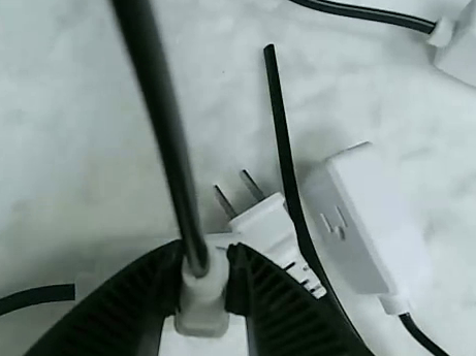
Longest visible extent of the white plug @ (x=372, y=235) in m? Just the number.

0.053

